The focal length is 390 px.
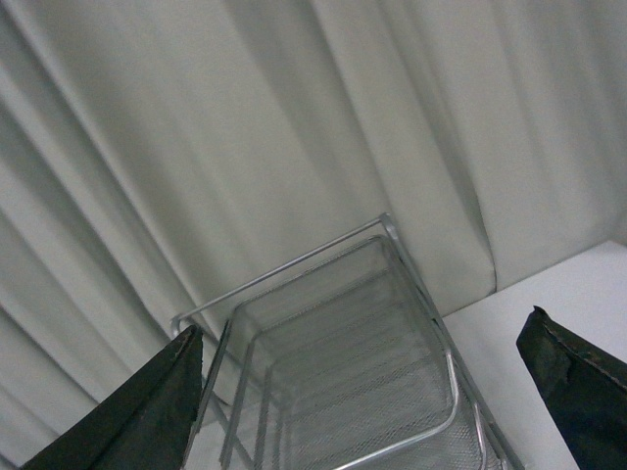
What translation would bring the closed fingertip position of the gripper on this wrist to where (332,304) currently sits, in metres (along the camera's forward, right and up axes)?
(0.521, 0.022, -0.080)

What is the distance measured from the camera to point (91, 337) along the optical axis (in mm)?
618

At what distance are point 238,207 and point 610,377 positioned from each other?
20.52 inches

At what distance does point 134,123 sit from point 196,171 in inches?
3.82

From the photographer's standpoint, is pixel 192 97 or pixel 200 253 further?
pixel 200 253

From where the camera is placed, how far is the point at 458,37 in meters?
0.47

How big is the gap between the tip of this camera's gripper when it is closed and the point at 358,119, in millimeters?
428

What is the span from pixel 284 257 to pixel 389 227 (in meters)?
0.20

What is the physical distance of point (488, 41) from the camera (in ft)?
1.53

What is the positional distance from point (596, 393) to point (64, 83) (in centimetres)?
55.3

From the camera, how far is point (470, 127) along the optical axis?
1.662 ft

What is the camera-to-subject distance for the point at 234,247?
1.916 ft

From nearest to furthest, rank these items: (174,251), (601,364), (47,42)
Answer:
(601,364), (47,42), (174,251)

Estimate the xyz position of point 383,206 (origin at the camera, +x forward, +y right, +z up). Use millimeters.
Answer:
(571, 102, 49)

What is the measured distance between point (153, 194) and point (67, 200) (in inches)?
4.57

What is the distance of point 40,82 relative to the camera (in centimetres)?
45.7

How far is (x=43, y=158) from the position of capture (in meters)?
0.48

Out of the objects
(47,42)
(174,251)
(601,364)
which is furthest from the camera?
(174,251)

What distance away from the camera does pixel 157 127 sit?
1.682 feet

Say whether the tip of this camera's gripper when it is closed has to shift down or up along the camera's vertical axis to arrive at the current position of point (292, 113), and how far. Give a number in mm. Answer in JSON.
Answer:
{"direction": "up", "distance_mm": 190}

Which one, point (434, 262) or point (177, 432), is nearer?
point (177, 432)

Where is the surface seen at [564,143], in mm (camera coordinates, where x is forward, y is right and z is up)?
(532, 345, 133)

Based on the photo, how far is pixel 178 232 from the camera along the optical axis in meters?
0.55

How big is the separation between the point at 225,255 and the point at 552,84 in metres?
0.50

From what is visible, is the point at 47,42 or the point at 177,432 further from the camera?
the point at 47,42

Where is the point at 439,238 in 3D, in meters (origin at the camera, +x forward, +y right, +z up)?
(0.570, 0.184, 0.002)

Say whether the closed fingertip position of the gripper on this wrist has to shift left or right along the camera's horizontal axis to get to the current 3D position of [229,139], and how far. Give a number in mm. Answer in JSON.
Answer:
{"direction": "left", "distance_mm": 121}
